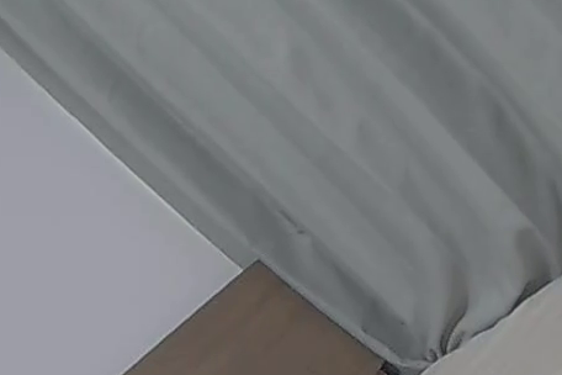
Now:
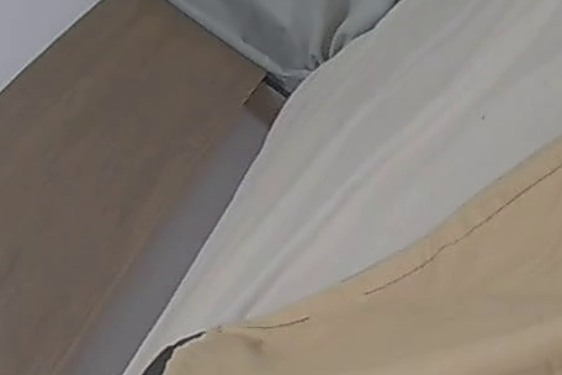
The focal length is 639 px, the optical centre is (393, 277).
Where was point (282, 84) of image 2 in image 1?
[401, 374]
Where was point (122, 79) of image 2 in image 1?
[245, 365]
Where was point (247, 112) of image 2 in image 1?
out of view
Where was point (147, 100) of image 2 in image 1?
out of view
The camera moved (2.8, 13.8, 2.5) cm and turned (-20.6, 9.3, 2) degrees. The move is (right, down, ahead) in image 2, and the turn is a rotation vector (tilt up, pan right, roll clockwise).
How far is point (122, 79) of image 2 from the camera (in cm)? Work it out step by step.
In image 1: (245, 365)
Lens distortion: too large to triangulate
Depth by eye ≈ 121.7 cm
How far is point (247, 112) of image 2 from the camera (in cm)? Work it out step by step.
In image 1: out of view, so can't triangulate
Depth by eye ≈ 142.3 cm
